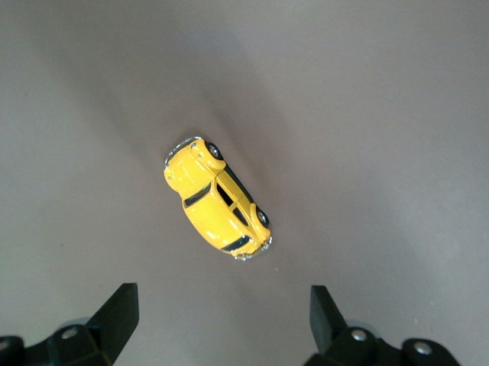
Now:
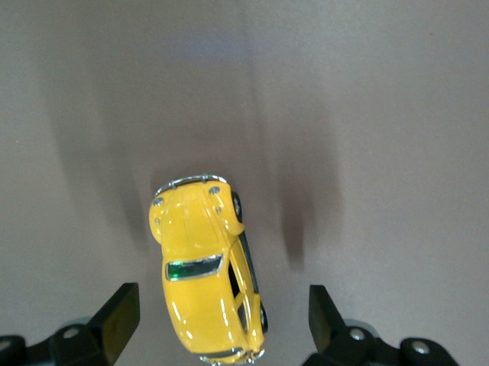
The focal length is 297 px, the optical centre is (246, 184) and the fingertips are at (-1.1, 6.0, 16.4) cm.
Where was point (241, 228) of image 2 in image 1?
[223, 163]
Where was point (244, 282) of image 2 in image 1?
[234, 195]
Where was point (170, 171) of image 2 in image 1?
[166, 138]
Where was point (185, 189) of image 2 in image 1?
[178, 153]
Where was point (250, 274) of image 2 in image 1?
[241, 190]
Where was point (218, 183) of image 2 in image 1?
[195, 140]
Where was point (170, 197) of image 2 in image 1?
[171, 161]
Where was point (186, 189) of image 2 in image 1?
[178, 153]
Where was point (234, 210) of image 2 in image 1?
[211, 153]
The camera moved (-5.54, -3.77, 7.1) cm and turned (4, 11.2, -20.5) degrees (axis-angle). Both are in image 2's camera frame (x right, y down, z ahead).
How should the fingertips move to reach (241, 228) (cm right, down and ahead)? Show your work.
Same point in image 1: (223, 163)
Lens distortion: small
Corrected for the turn = (223, 163) rotated by (-4, -11.2, 20.5) degrees = (170, 166)
Shift in x = 170 - 241 = -71 px
Pixels from centre = 170 - 246 = -76 px
Depth = (focal length · move right - pixels from centre · move ahead) / shift = (297 · (-5.54) - (-76) · 7.1) / (-71) = (-1645.38 - (-539.6)) / (-71) = -1105.78 / (-71) = 15.6 cm
Right of the camera = (x - centre x) · depth / focal length = (241 - 246) · 15.6 / 297 = -0.3 cm
Down from the camera = (y - centre y) · depth / focal length = (228 - 184) · 15.6 / 297 = 2.3 cm
From the fingertips = (right, down, depth) - fingertips = (-0.3, 2.3, 15.6) - (-1.1, 6.0, 16.4) = (0.8, -3.7, -0.8) cm
Between the fingers? no
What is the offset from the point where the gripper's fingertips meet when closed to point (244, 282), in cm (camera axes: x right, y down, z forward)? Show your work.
Same point in image 1: (234, 195)
Lens distortion: small
Corrected for the turn = (234, 195) rotated by (-4, -11.2, 20.5) degrees = (169, 200)
Shift in y = 200 - 282 = -82 px
Pixels from centre = 200 - 184 = 16 px
Depth = (focal length · move down - pixels from centre · move ahead) / shift = (297 · (-3.77) - 16 · 7.1) / (-82) = (-1119.69 - 113.6) / (-82) = -1233.29 / (-82) = 15.0 cm
Right of the camera = (x - centre x) · depth / focal length = (244 - 246) · 15.0 / 297 = -0.1 cm
Down from the camera = (y - centre y) · depth / focal length = (282 - 184) · 15.0 / 297 = 4.9 cm
From the fingertips = (right, down, depth) - fingertips = (-0.1, 4.9, 15.0) - (-1.1, 6.0, 16.4) = (1.0, -1.1, -1.4) cm
Between the fingers? maybe
